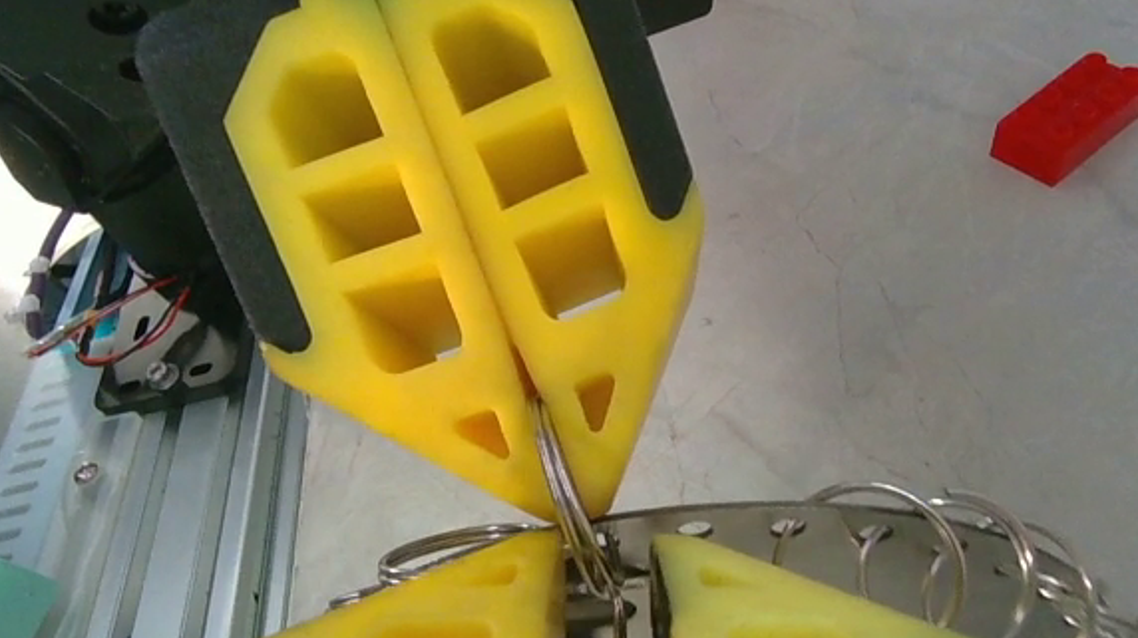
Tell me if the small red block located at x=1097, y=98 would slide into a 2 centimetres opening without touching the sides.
no

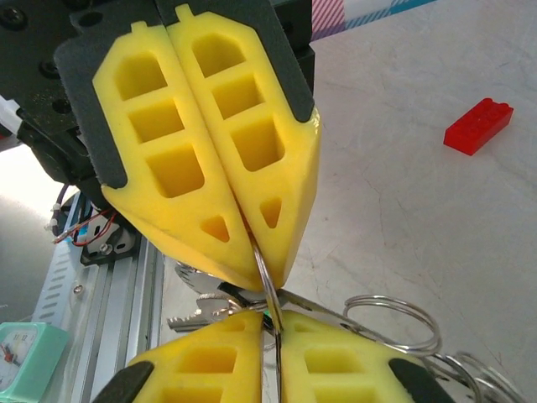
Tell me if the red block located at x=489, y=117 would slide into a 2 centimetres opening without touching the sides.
no

